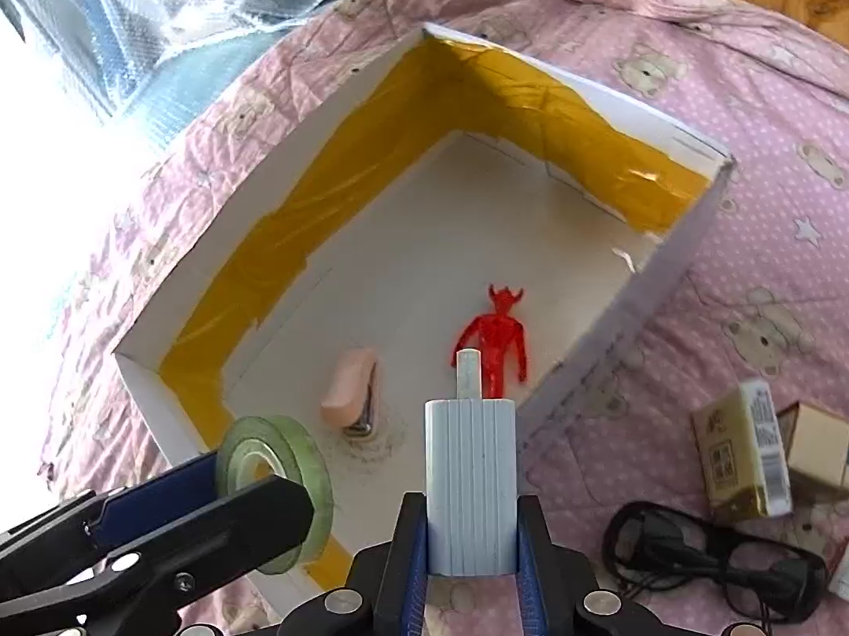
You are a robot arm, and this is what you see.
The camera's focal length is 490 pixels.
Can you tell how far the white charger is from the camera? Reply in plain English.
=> About 5 inches.
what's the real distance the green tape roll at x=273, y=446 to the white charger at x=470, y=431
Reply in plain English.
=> roughly 2 inches
